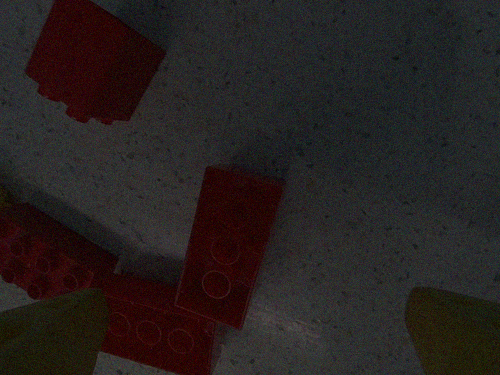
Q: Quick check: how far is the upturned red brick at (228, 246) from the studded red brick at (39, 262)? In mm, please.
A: 97 mm
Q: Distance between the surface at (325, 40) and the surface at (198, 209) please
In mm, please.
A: 87 mm
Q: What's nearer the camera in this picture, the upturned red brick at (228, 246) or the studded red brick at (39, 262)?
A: the upturned red brick
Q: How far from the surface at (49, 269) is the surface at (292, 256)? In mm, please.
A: 116 mm
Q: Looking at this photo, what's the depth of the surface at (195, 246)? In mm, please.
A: 127 mm
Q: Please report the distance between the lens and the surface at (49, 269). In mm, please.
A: 145 mm
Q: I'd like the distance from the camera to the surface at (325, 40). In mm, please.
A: 126 mm
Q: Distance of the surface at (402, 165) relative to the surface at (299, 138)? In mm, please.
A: 44 mm
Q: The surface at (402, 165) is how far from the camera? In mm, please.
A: 128 mm
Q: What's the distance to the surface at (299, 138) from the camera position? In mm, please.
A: 135 mm
